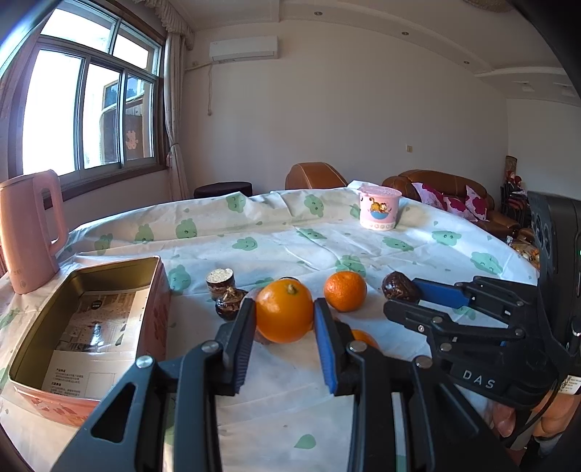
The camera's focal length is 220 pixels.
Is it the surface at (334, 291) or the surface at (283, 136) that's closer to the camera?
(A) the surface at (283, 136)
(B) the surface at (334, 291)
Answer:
B
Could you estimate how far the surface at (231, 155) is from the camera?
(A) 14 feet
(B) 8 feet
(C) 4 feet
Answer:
B
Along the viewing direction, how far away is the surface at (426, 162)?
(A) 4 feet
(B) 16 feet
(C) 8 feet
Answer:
C
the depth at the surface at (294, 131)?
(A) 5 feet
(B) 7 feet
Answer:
B
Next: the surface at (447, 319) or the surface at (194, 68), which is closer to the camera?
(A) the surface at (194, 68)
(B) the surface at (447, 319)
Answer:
B
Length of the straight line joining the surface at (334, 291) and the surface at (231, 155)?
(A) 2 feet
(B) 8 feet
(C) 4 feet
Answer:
B
